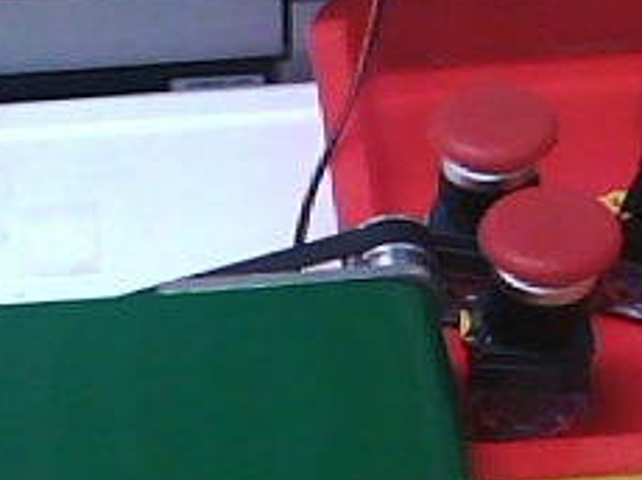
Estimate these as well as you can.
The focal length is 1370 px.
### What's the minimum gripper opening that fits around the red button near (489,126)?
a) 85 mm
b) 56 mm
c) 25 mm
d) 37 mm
d)

